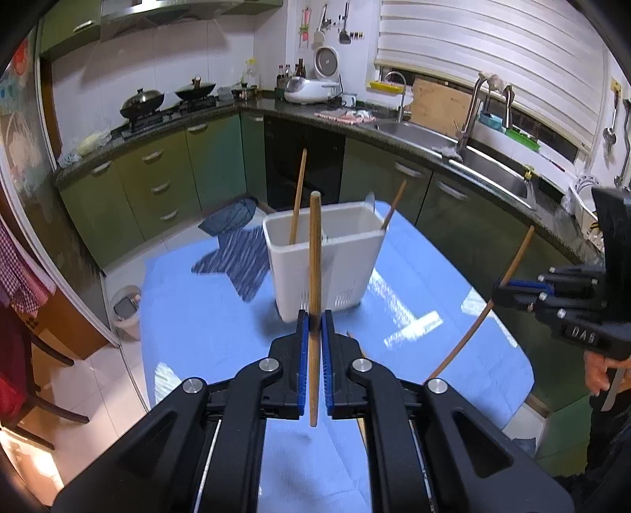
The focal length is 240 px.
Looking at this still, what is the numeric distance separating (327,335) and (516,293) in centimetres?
16.5

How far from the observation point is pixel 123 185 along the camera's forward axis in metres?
1.062

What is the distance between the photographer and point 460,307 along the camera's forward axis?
390 mm

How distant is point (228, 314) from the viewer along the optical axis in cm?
36.8

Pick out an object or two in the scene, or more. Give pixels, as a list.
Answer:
- brown wooden chopstick (314, 253)

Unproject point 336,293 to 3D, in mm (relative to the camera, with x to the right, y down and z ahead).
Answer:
(32, 50, 343)

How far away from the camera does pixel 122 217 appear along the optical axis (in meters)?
1.159

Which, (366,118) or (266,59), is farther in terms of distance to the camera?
(266,59)

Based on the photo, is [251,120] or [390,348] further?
[251,120]

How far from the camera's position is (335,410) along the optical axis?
6.7cm

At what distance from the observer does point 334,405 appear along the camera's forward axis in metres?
0.066

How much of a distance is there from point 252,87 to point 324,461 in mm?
2089

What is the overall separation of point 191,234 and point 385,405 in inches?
70.80

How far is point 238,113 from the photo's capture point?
1.360 m

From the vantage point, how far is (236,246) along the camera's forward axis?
1.573 feet

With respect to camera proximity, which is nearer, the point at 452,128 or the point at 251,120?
the point at 452,128

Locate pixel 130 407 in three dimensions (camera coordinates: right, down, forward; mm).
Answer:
(-855, 697, 727)

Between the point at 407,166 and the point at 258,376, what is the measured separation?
90.1 cm
